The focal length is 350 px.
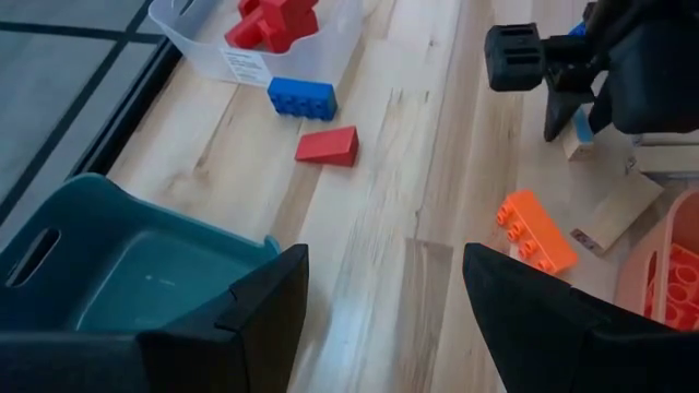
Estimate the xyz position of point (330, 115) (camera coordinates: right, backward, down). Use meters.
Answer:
(-0.023, -0.359, -0.086)

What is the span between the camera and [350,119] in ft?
1.19

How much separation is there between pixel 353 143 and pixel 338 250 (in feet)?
0.33

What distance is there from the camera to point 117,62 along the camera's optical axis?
5.860 ft

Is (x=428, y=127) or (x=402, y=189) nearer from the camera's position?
(x=402, y=189)

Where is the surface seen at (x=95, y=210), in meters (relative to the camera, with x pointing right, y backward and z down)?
(-0.210, -0.285, 0.008)

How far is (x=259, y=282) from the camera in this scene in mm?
78

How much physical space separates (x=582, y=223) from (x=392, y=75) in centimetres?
23.2

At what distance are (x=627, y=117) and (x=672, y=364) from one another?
0.684ft

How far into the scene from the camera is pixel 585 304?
0.07 metres

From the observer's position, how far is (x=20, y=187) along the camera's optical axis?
1488mm

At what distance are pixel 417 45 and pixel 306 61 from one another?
14.1 centimetres

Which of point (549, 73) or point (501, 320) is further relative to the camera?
point (549, 73)

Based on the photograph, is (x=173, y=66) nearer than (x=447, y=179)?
No

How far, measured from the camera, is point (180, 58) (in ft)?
1.43

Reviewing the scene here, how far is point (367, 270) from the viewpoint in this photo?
29.2 cm

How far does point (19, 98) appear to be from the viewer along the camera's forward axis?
5.716ft

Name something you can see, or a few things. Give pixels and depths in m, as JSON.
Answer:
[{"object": "red wedge", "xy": [327, 146], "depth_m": 0.331}, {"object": "blue brick", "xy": [303, 98], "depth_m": 0.346}, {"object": "orange brick", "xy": [536, 228], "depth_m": 0.259}]
